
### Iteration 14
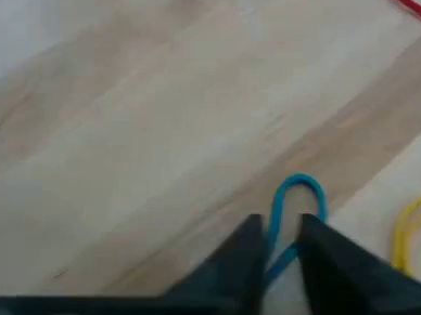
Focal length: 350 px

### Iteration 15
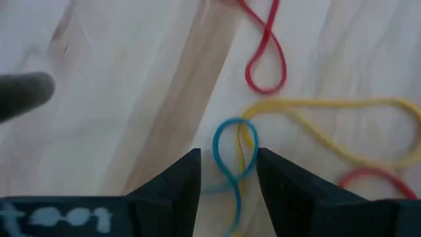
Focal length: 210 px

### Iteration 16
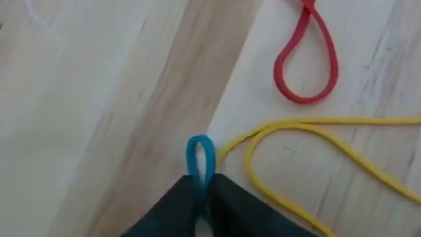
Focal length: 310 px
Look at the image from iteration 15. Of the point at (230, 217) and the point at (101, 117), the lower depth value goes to the point at (230, 217).
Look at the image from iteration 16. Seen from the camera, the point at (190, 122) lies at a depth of 11.6 cm.
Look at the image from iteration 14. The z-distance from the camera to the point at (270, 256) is 10.3 cm.
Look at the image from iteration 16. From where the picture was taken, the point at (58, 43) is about 13.2 cm away.
